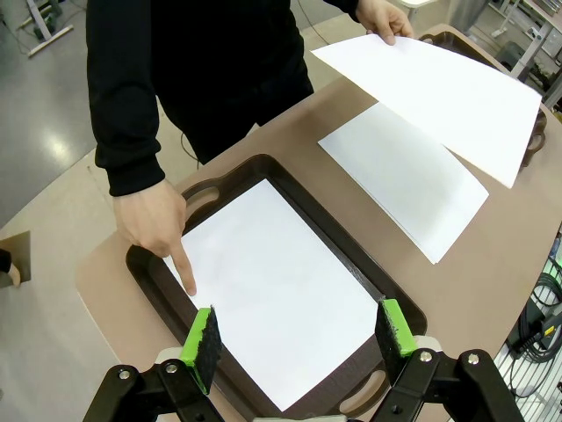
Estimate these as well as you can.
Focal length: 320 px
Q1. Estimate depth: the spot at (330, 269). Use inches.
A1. Around 18.7 inches

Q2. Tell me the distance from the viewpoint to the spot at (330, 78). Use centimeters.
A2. Around 178.4 centimeters

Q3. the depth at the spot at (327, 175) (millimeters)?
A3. Around 535 millimeters

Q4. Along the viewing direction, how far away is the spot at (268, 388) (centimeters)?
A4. Around 40.7 centimeters

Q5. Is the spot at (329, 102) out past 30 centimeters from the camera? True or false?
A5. True

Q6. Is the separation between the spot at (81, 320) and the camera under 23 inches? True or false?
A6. False

